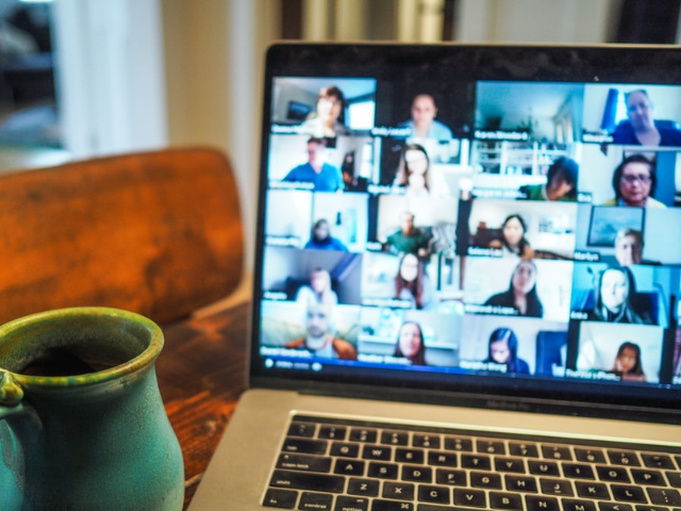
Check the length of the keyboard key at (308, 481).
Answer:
0.039 m
